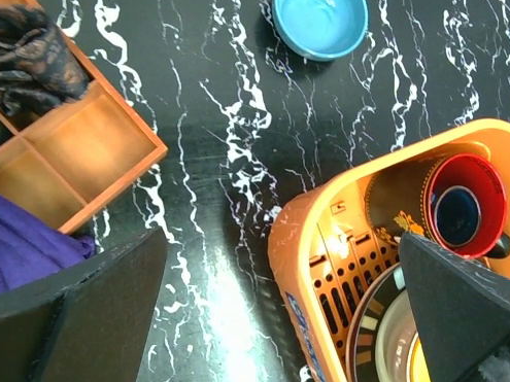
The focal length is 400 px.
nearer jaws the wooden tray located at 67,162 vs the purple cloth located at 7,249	The purple cloth.
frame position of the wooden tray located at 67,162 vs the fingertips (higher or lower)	Higher.
